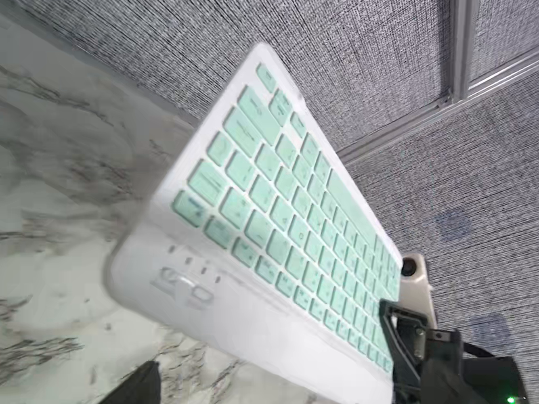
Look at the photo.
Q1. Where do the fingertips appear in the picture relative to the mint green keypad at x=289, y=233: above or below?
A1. below

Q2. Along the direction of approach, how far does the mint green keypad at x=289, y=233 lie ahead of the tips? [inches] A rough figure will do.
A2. 3

